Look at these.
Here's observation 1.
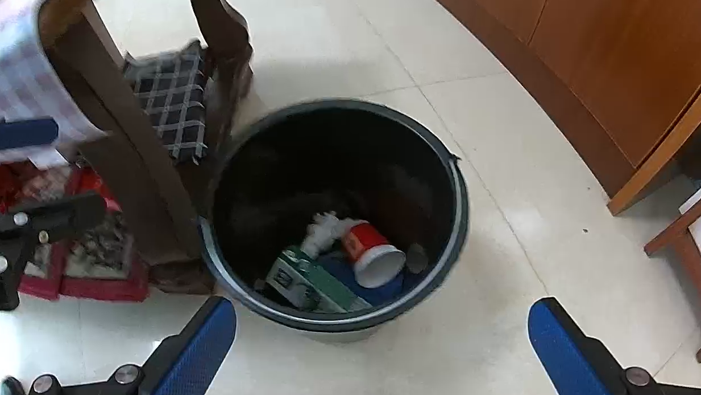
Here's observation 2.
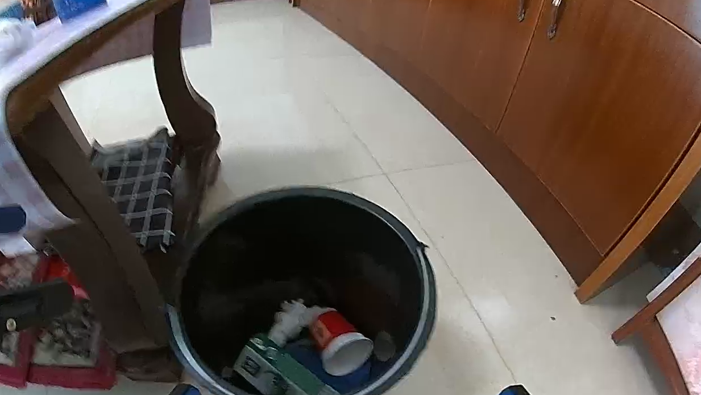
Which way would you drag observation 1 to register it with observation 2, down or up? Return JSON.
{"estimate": "down"}
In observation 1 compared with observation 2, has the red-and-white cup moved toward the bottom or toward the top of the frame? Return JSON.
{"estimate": "toward the top"}
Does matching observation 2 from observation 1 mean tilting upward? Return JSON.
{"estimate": "yes"}
